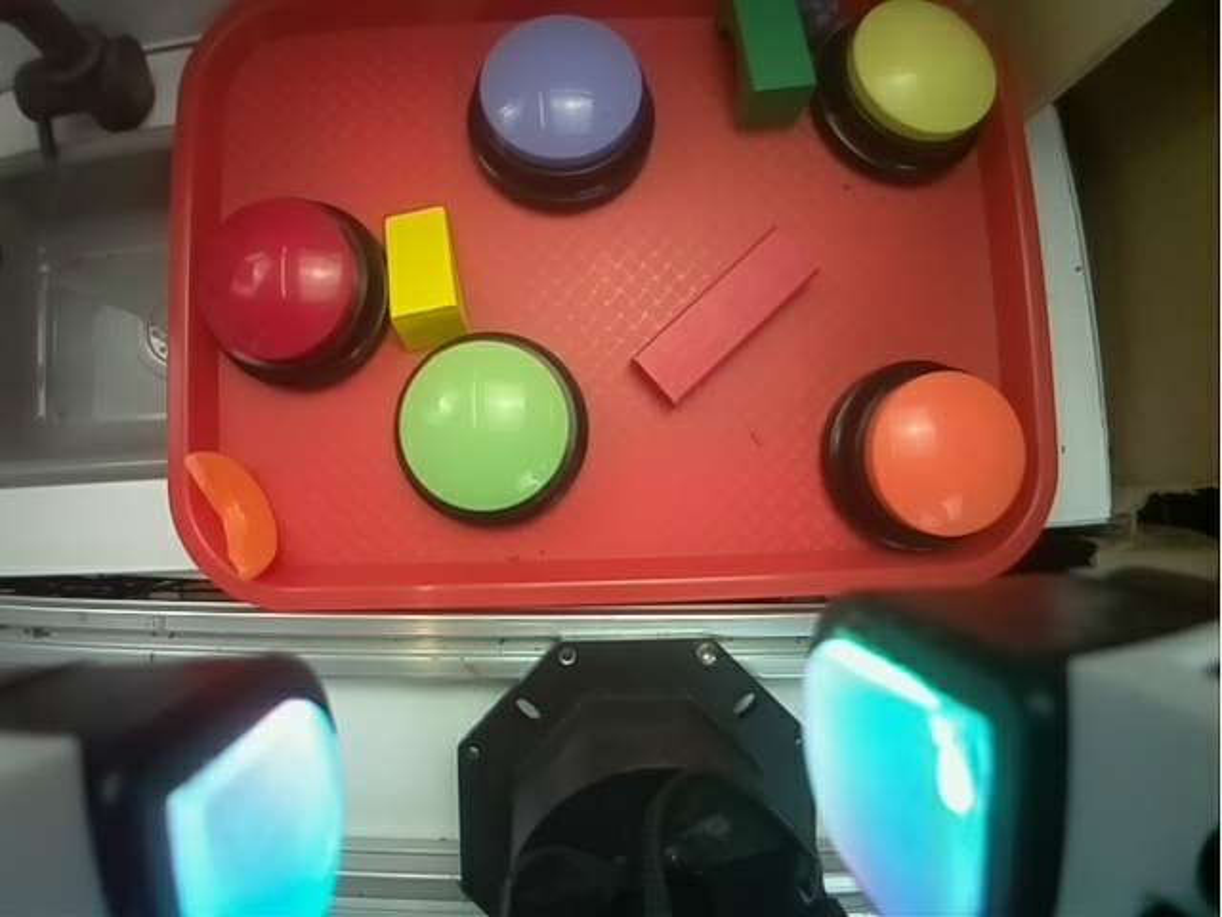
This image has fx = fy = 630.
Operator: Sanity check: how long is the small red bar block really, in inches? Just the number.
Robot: 3.7
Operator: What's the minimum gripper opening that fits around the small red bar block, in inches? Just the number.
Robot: 1.1
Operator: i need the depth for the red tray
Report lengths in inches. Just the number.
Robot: 11.8
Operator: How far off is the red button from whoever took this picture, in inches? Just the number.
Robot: 10.3
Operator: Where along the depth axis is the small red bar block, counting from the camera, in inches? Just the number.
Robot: 11.2
